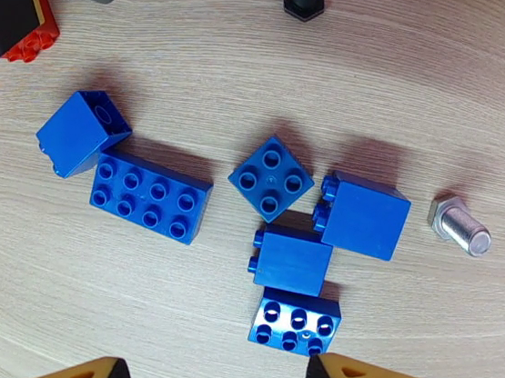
Prompt: If a printed copy of the photo were rotated by 180 degrees twice, where would the silvery metal bolt at (x=460, y=227) be, right or left?
A: left
B: right
Response: B

Prompt: Suppose the right side of the image were blacked out. Would the silvery metal bolt at (x=460, y=227) be hidden?
A: yes
B: no
Response: A

